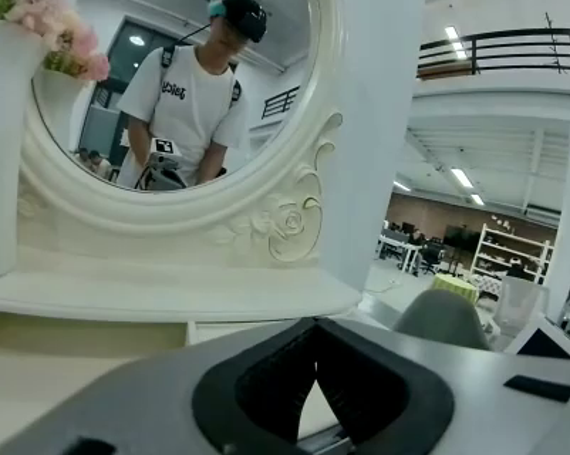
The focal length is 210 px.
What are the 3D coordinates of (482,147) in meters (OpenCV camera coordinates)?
(2.906, -1.171, 2.269)

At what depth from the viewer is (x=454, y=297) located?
25.85 inches

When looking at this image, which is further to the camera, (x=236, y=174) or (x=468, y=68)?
(x=468, y=68)

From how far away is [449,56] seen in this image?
1845mm

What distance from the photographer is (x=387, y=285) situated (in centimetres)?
341.5

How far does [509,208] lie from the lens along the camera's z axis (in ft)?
11.663

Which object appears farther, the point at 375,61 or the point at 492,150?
the point at 492,150

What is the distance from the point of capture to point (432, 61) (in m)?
2.028

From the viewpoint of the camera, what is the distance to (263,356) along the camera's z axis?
7.2 centimetres

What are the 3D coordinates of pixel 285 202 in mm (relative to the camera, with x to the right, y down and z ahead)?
(0, -43, 366)

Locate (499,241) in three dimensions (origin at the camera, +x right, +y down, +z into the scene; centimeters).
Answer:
(524.8, 43.4, 379.7)

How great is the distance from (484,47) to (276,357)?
3.520 m

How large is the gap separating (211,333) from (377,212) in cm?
53.6

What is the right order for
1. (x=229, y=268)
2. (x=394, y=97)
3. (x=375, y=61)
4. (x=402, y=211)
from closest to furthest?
1. (x=229, y=268)
2. (x=375, y=61)
3. (x=394, y=97)
4. (x=402, y=211)

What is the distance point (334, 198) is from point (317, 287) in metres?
0.198

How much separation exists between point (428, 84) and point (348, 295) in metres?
2.827

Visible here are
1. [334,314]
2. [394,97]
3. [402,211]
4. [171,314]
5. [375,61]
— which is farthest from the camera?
[402,211]

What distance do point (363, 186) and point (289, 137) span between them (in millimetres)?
266

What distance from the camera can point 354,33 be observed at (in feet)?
1.152

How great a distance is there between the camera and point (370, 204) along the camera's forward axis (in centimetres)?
55.6

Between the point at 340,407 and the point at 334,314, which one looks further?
the point at 334,314

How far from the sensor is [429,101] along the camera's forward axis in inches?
76.17

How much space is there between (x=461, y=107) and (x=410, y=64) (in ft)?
6.553
